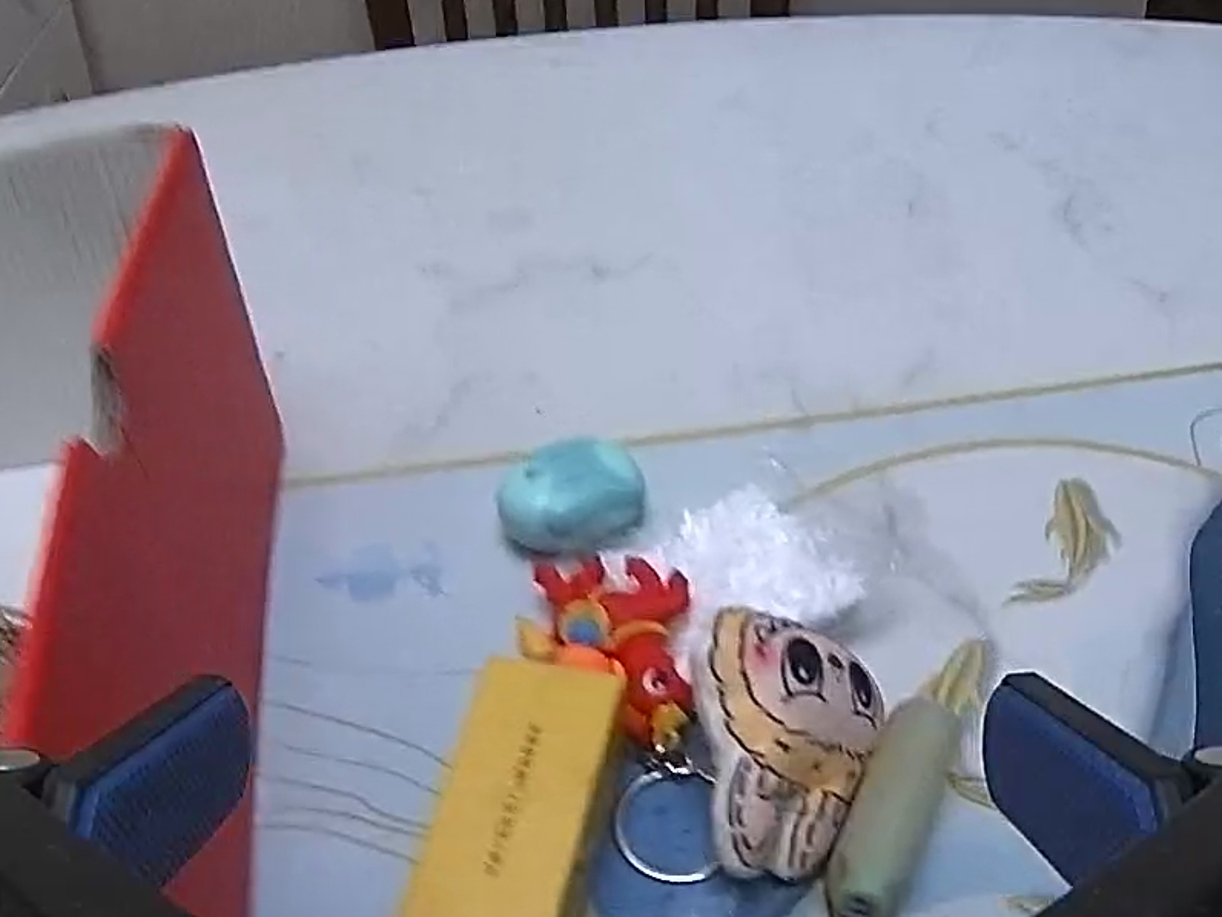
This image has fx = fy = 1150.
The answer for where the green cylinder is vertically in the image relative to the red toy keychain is down.
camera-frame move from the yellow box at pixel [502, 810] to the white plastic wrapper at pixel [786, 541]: 0.07 m to the right, 0.05 m up and 0.07 m forward
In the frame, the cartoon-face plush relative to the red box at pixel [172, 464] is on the right.
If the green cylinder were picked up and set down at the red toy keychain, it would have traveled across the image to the left.
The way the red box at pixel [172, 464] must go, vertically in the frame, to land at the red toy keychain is down.
